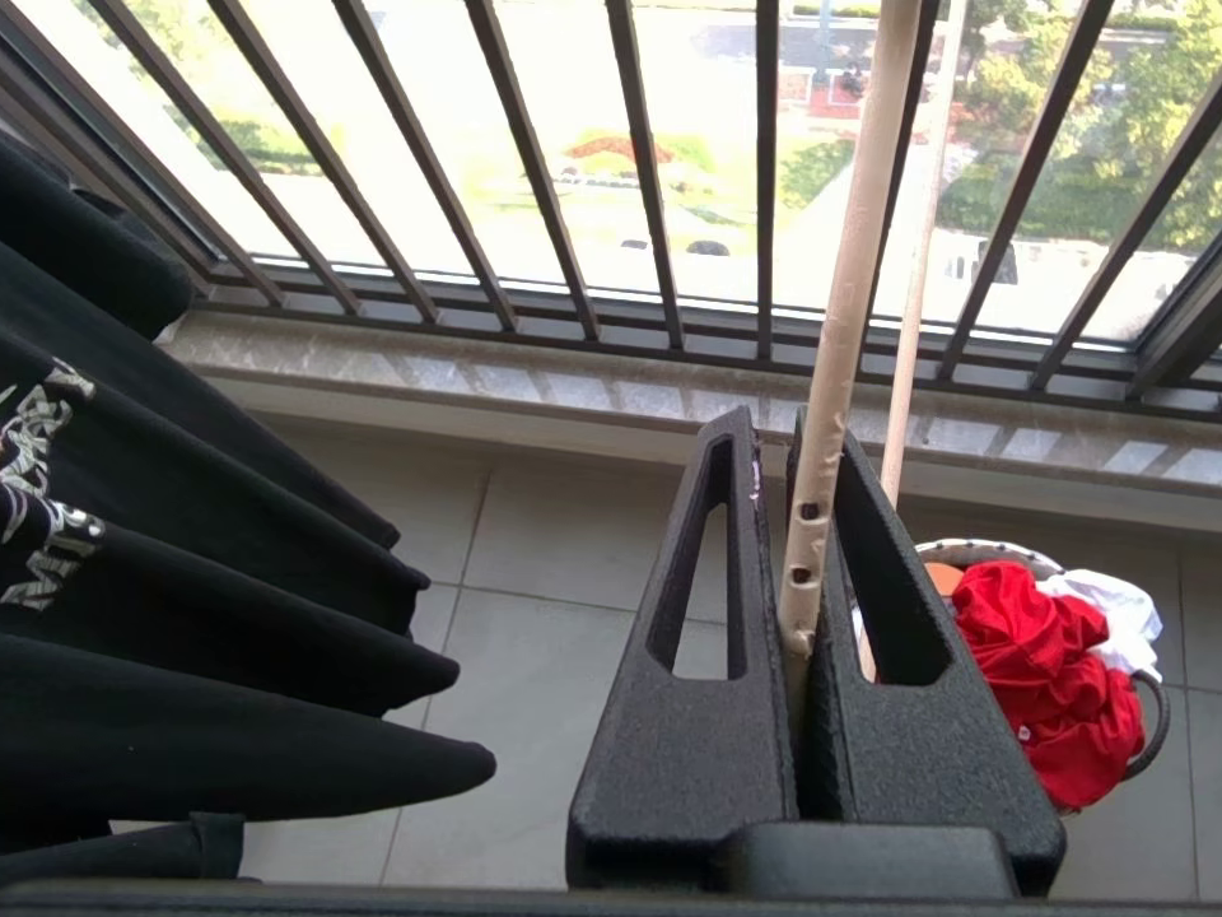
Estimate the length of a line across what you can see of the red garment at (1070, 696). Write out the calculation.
Physical span ≈ 27.2 cm
Endpoints: (999, 562), (1116, 782)
Span in the image = √((1116 - 999)² + (782 - 562)²) = 249 px
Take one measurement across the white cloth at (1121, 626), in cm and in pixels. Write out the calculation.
Physical span ≈ 13.7 cm
Endpoints: (1075, 570), (1153, 664)
Span in the image = √((1153 - 1075)² + (664 - 570)²) = 122 px
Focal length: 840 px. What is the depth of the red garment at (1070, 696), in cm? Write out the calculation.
Depth = focal length × physical span / span in the image = 840 × 27.2 / 249 = 91.8 cm
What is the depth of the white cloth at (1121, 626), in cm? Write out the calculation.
Depth = focal length × physical span / span in the image = 840 × 13.7 / 122 = 94.3 cm
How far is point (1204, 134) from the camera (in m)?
0.75
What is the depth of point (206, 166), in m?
1.10
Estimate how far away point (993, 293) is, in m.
1.10
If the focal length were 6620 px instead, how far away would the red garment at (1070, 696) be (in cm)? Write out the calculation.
Depth = focal length × physical span / span in the image = 6620 × 27.2 / 249 = 723.1 cm
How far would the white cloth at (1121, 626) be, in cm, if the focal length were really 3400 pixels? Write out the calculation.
Depth = focal length × physical span / span in the image = 3400 × 13.7 / 122 = 381.8 cm
